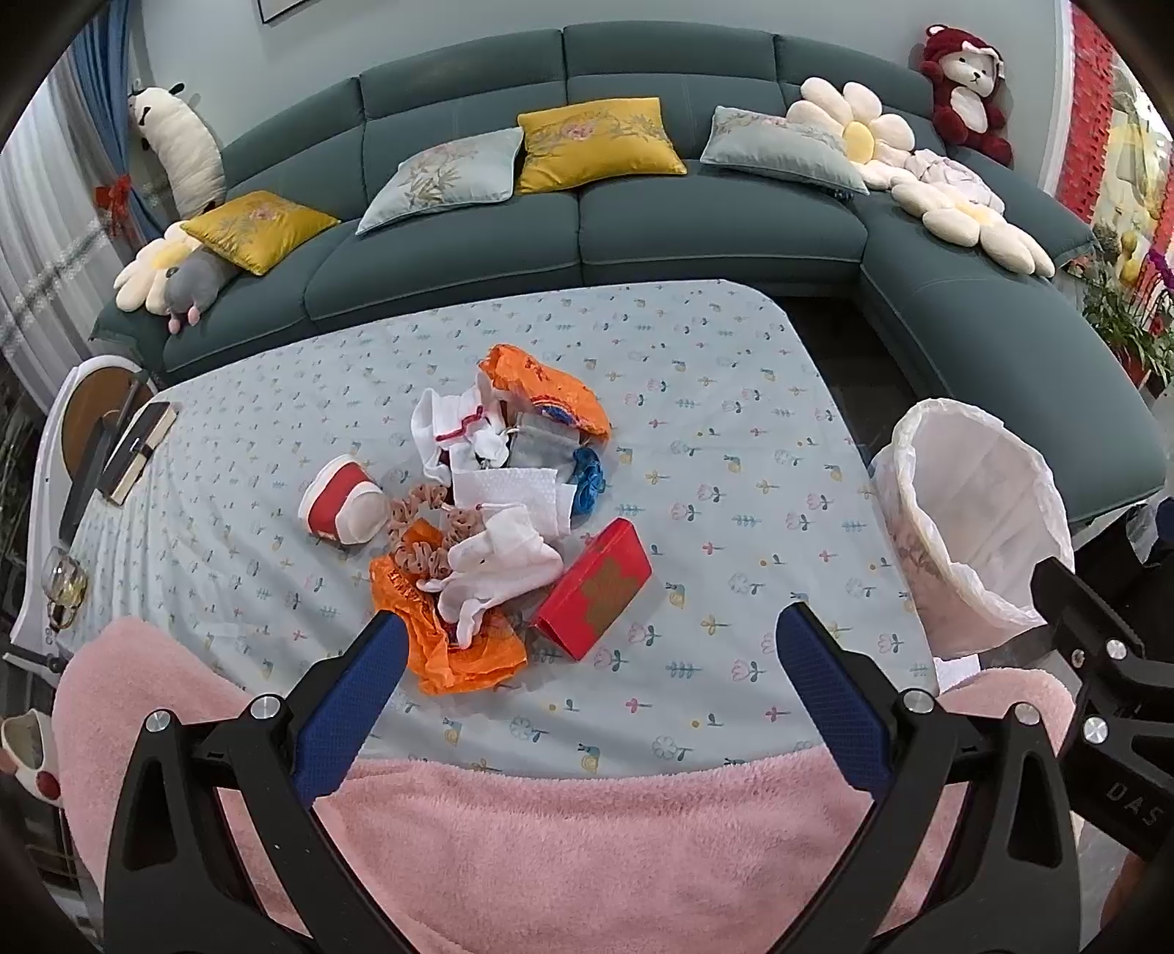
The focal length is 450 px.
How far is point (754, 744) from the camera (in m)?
0.25
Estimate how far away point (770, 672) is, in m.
0.28
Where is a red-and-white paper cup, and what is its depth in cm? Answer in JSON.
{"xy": [340, 503], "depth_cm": 36.0}
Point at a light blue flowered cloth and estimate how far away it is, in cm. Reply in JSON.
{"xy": [734, 439], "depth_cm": 40.9}
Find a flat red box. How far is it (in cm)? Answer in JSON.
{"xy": [594, 587], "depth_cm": 30.0}
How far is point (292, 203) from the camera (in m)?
1.10
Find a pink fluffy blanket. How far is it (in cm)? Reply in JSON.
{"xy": [557, 843], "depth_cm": 21.6}
